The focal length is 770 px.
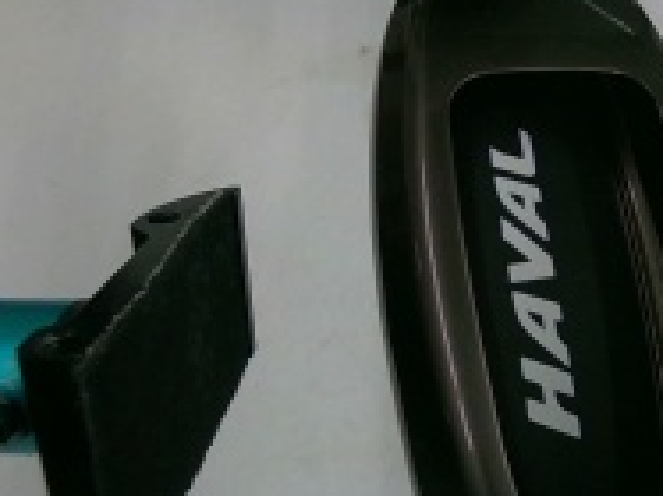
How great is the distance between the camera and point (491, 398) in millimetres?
77

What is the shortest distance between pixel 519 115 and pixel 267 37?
0.593ft

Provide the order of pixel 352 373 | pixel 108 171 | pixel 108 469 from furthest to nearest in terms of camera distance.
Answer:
pixel 108 171
pixel 352 373
pixel 108 469

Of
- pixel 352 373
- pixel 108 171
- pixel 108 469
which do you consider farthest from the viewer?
pixel 108 171

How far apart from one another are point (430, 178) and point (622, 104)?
2.7cm

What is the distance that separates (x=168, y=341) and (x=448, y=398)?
0.029 meters

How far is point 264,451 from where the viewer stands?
20.7cm

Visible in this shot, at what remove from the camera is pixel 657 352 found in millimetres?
80

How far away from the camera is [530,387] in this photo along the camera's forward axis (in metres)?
0.079

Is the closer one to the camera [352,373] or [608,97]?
[608,97]

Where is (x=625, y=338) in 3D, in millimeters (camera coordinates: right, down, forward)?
(32, 10, 81)

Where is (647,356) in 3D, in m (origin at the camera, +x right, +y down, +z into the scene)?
(0.034, 0.012, 0.080)

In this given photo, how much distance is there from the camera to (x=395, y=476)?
20.1 cm

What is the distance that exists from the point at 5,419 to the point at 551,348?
5.3 cm

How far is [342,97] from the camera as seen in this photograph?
24.7cm

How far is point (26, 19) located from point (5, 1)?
0.012m

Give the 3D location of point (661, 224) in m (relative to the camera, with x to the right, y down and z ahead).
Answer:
(0.038, -0.003, 0.085)

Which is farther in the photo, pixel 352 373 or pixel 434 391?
pixel 352 373

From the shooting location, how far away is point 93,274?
0.759 ft

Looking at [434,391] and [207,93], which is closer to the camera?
[434,391]

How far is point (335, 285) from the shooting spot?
0.222m

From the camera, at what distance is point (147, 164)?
0.244 metres

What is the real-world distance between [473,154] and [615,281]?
0.073ft
